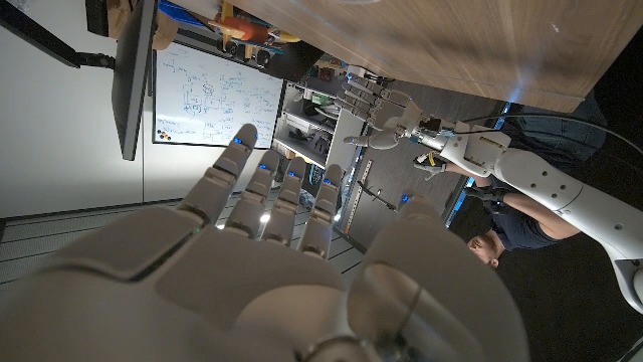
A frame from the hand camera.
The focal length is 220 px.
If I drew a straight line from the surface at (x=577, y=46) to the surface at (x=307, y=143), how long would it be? approx. 2.46 m
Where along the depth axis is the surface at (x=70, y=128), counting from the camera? approx. 1.72 m
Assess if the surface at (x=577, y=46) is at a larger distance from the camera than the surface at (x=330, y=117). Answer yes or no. no
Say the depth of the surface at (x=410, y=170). approx. 2.23 m
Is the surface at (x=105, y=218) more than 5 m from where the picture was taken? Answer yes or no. no
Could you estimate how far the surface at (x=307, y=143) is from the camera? approx. 2.67 m
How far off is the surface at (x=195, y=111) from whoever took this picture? approx. 2.00 m
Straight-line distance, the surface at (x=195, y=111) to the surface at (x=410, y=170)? approx. 2.09 m
